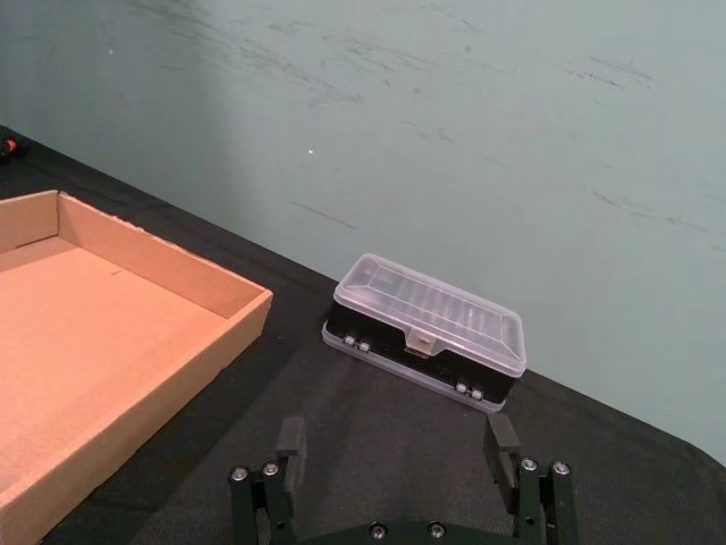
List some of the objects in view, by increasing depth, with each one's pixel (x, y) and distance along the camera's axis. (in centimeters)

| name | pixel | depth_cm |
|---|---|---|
| brown cardboard box | [109, 327] | 29.8 |
| clear plastic organizer box | [462, 345] | 33.2 |

